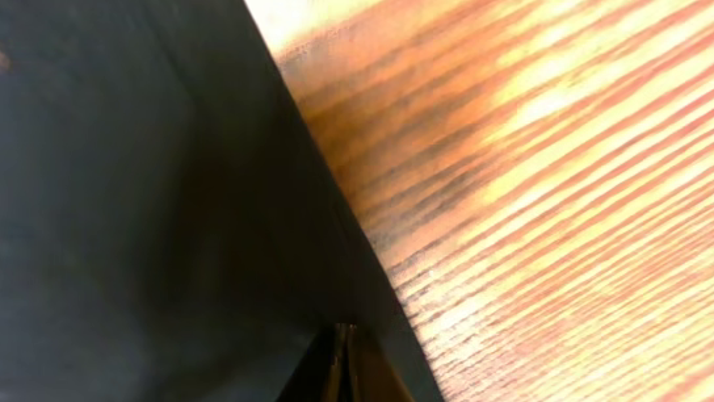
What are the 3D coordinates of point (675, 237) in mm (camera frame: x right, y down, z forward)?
(84, 9, 113)

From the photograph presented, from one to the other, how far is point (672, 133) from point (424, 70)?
0.07 meters

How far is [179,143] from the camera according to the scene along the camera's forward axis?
90 mm

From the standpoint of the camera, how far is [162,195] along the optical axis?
3.64 inches

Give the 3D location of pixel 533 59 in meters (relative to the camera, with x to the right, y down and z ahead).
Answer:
(0.040, -0.032, 0.096)

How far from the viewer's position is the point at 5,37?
80mm

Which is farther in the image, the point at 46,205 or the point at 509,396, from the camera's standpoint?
the point at 509,396

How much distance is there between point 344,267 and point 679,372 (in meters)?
0.10

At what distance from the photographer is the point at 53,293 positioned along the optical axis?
9.5cm

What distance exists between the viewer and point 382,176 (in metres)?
0.10

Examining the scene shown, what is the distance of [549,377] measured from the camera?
11.9 centimetres

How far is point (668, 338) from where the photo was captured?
0.12 metres

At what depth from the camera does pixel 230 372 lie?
4.17 inches

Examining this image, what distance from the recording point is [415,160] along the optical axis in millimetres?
98

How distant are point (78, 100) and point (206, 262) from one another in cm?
4.3

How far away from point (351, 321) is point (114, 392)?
0.06 meters

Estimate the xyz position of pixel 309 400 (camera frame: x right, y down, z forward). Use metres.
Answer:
(-0.007, 0.028, 0.061)

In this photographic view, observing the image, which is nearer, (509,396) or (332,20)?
(332,20)

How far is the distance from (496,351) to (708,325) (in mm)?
63

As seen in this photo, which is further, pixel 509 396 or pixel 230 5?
pixel 509 396
